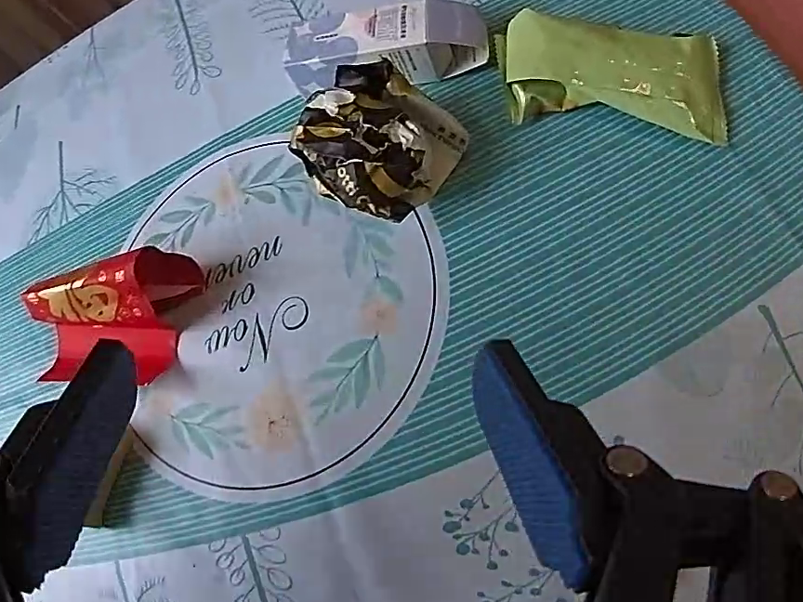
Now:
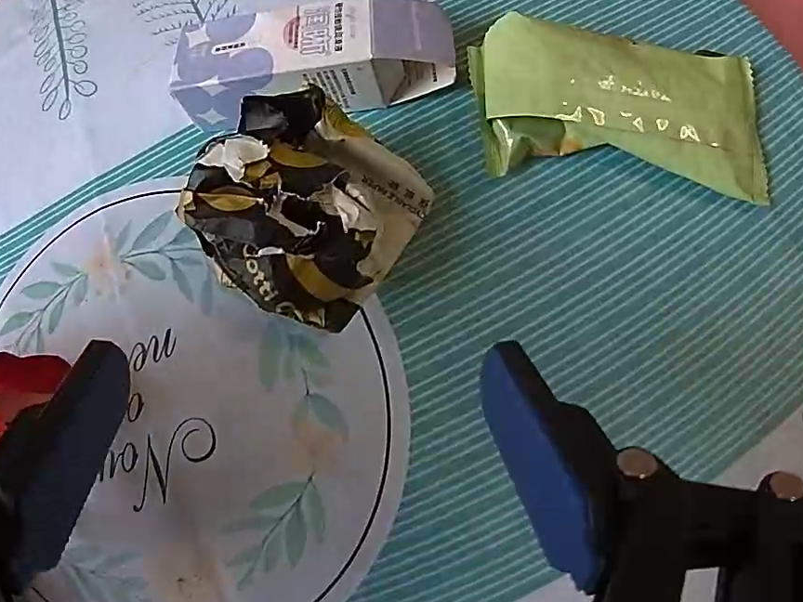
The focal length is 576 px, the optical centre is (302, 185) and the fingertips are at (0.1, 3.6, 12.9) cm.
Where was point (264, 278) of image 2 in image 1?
[349, 179]
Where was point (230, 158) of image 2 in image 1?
[329, 102]
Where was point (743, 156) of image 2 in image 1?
[703, 110]
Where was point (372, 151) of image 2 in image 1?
[424, 104]
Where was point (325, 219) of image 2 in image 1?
[391, 143]
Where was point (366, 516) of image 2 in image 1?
[415, 364]
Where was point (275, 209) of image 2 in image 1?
[358, 135]
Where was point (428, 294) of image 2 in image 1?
[465, 205]
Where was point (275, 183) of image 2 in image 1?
[358, 118]
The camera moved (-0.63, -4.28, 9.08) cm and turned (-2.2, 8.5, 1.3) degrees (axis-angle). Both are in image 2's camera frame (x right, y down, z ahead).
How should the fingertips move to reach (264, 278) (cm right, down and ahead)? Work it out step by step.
Match in image 1: (349, 179)
Lens distortion: small
With the camera's turn undone = (349, 179) rotated by (2.2, -8.5, -1.3) degrees = (263, 157)
Shift in y = 157 - 278 = -121 px
Pixels from centre = 157 - 185 = -28 px
Depth = (focal length * move down - pixels from centre * move ahead) / shift = (576 * (-4.28) - (-28) * 9.08) / (-121) = (-2465.28 - (-254.24)) / (-121) = -2211.04 / (-121) = 18.3 cm
Right of the camera = (x - centre x) * depth / focal length = (264 - 302) * 18.3 / 576 = -1.2 cm
Down from the camera = (y - centre y) * depth / focal length = (278 - 185) * 18.3 / 576 = 3.0 cm
Offset = (right, down, depth) - fingertips = (-1.2, 3.0, 18.3) - (0.1, 3.6, 12.9) = (-1.3, -0.6, 5.4) cm
Between the fingers? no
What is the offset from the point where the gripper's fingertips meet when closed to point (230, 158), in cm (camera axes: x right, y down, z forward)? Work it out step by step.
Match in image 1: (329, 102)
Lens distortion: small
With the camera's turn undone = (329, 102) rotated by (2.2, -8.5, -1.3) degrees = (241, 79)
Shift in y = 79 - 158 = -79 px
Pixels from centre = 79 - 185 = -106 px
Depth = (focal length * move down - pixels from centre * move ahead) / shift = (576 * (-4.28) - (-106) * 9.08) / (-79) = (-2465.28 - (-962.48)) / (-79) = -1502.8 / (-79) = 19.0 cm
Right of the camera = (x - centre x) * depth / focal length = (230 - 302) * 19.0 / 576 = -2.4 cm
Down from the camera = (y - centre y) * depth / focal length = (158 - 185) * 19.0 / 576 = -0.9 cm
Offset = (right, down, depth) - fingertips = (-2.4, -0.9, 19.0) - (0.1, 3.6, 12.9) = (-2.5, -4.5, 6.1) cm
Between the fingers? no
